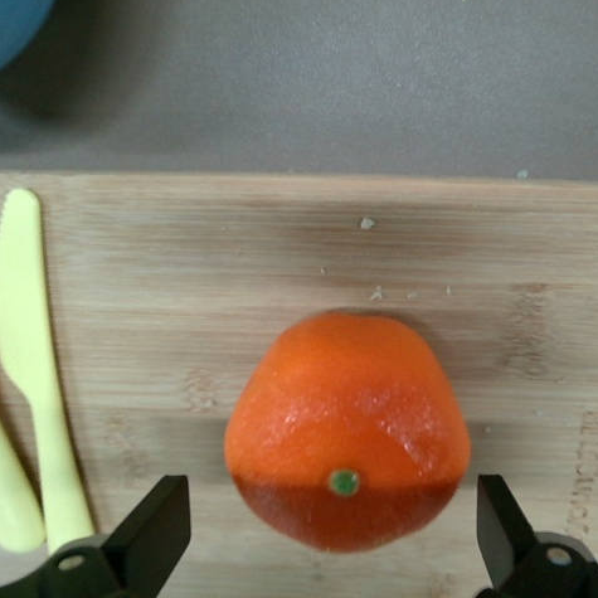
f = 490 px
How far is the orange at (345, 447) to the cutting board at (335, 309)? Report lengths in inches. 2.4 in
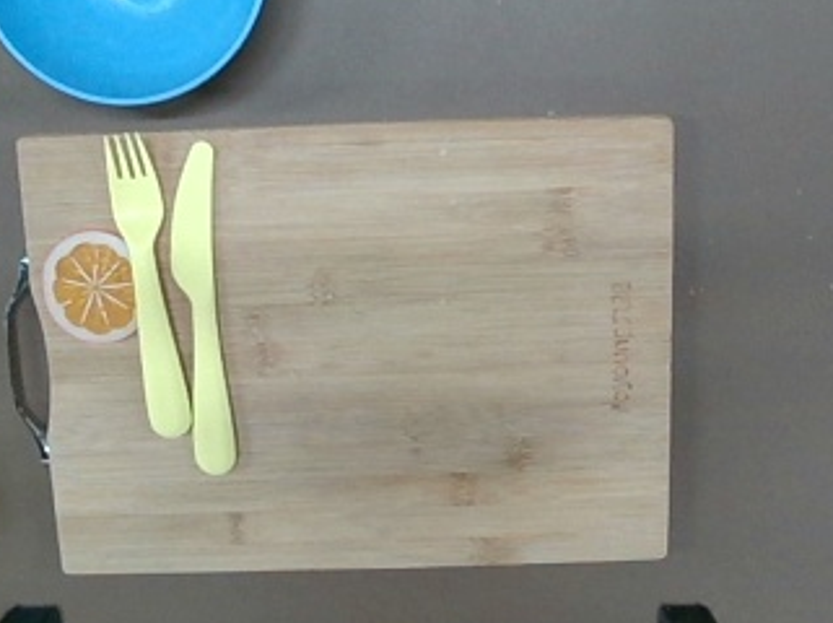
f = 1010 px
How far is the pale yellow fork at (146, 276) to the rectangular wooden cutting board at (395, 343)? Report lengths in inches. 5.2 in
